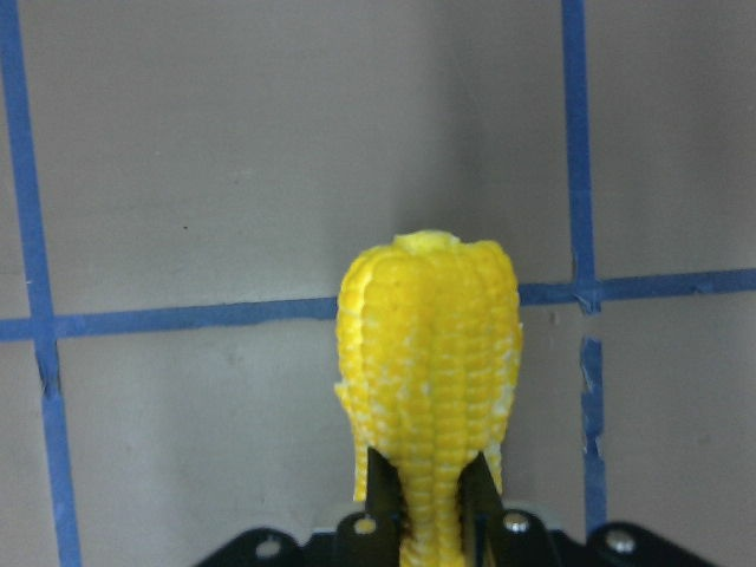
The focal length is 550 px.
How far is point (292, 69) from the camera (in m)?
0.233
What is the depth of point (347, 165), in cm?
23.7
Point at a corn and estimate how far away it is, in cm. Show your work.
Position in the image: (429, 330)
Endpoints: (338, 397), (511, 400)
Size in the image = √((511 - 338)² + (400 - 397)²) = 173 px
True size ≈ 5.0 cm
Distance from the camera = focal length · true size / size in the image = 550 · 5.0 / 173 = 15.9 cm
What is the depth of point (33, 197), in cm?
23.5
